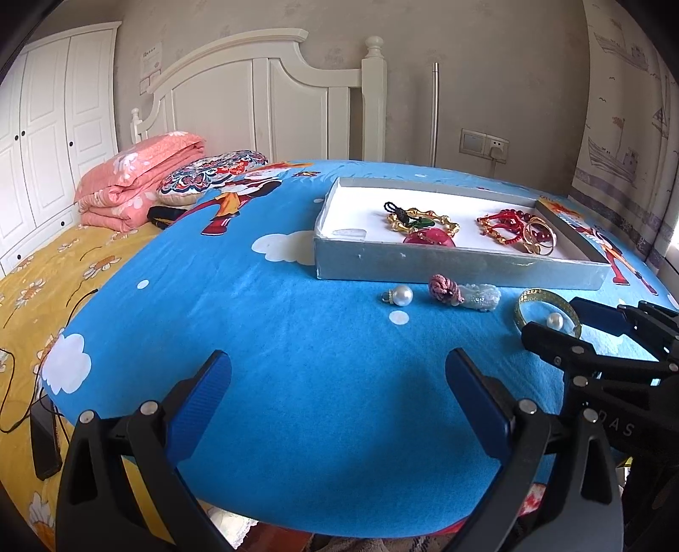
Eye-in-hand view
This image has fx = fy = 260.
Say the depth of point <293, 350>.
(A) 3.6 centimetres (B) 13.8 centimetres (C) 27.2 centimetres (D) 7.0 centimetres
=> B
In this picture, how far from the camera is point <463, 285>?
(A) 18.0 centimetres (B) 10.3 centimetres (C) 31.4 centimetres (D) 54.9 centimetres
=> A
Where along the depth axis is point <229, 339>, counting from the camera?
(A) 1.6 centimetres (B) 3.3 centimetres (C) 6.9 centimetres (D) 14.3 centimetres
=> D
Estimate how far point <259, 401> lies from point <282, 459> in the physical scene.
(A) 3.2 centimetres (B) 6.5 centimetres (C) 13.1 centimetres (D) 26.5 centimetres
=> A
